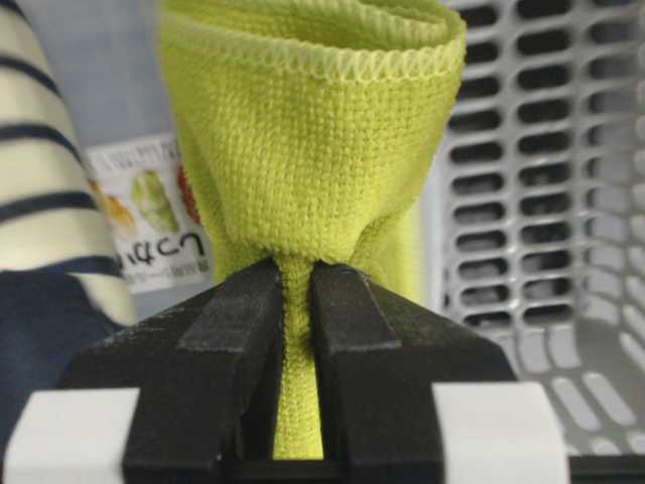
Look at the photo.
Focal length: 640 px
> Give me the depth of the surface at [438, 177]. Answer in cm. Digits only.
24.0
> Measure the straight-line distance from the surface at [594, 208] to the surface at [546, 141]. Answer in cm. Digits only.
3.3
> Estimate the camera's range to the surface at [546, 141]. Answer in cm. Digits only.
23.8
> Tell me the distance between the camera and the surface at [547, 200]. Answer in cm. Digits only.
24.6
